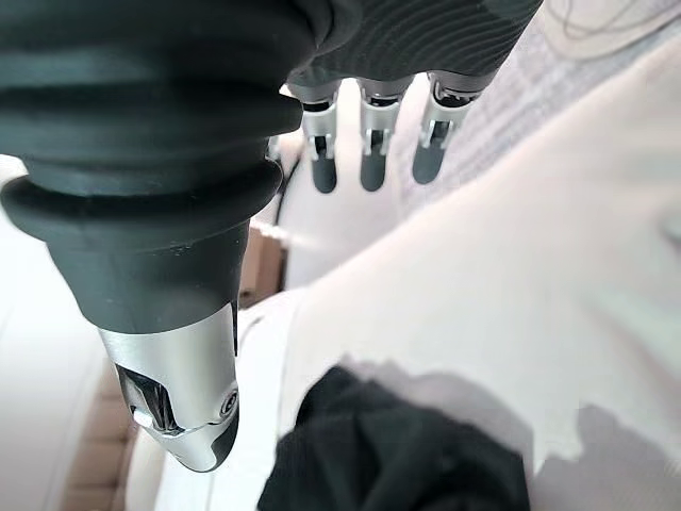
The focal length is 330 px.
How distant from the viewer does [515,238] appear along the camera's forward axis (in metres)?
0.323

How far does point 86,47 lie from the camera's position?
39 millimetres

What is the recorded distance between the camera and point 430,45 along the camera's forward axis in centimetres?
9.1

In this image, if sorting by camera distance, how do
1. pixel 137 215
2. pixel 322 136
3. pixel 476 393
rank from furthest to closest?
1. pixel 476 393
2. pixel 322 136
3. pixel 137 215

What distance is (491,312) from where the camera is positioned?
0.306 m

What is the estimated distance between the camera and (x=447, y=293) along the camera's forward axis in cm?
34.7

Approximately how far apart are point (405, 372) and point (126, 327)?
1.057 ft

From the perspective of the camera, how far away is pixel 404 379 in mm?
345

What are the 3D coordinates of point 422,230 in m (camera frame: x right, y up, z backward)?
(0.126, 0.052, -0.426)

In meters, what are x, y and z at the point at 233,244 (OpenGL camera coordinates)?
(-0.018, 0.005, -0.067)

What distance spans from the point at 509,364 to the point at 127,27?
31.7cm

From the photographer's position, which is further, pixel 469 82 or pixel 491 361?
pixel 491 361

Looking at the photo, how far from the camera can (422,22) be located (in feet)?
0.269

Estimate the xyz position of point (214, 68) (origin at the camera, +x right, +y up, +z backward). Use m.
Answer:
(-0.016, 0.029, -0.048)

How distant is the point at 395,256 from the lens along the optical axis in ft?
1.455

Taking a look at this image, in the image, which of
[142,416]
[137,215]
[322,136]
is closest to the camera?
[137,215]

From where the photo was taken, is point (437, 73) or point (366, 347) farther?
point (366, 347)

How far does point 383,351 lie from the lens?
382 millimetres

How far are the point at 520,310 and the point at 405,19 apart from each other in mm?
277

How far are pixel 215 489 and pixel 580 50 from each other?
124.0 centimetres

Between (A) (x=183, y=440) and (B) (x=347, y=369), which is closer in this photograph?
(A) (x=183, y=440)

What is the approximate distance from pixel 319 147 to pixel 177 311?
0.400 feet

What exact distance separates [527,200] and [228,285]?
1.167 feet
